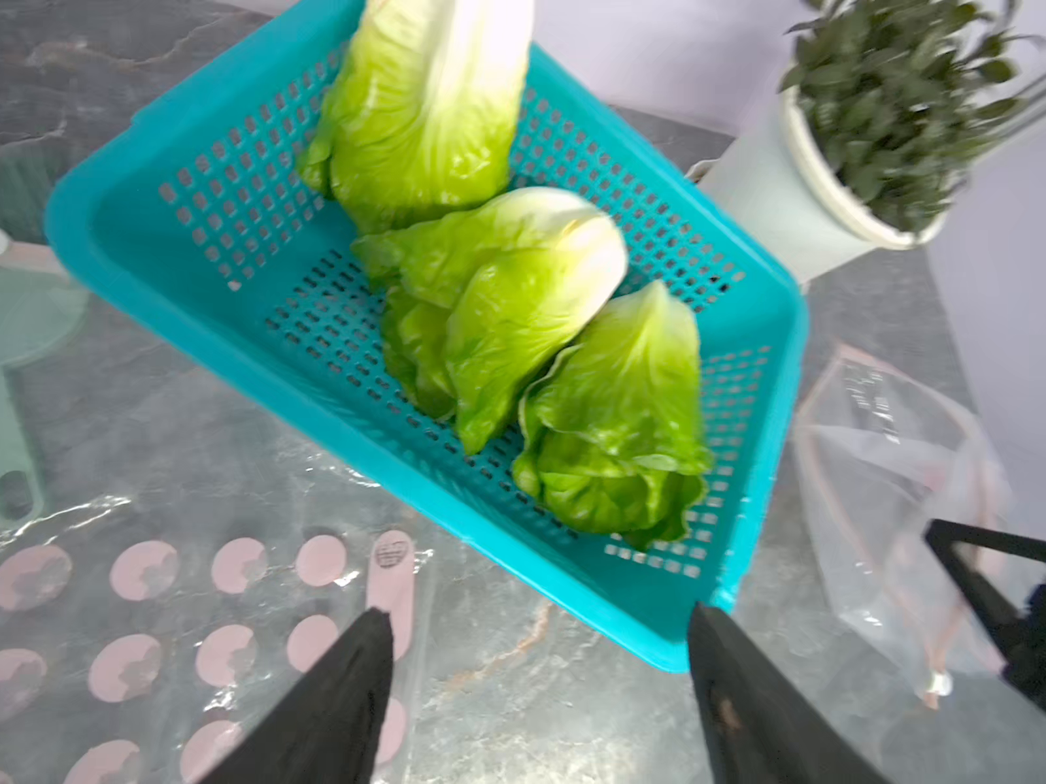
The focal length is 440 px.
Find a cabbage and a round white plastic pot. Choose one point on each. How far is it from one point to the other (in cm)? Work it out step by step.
Cabbage: at (406, 156), depth ≈ 25.1 cm
Round white plastic pot: at (773, 183), depth ≈ 33.4 cm
Offset across the image ≈ 25.4 cm
Depth offset = 33.4 - 25.1 = 8.3 cm
Total distance = sqrt(offset across the image^2 + depth offset^2) = sqrt(25.4^2 + 8.3^2) = 26.7 cm
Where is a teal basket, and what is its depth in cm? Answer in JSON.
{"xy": [189, 224], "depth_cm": 22.0}
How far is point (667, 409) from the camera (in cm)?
24.0
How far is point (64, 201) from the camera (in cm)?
17.2
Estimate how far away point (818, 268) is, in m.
0.370
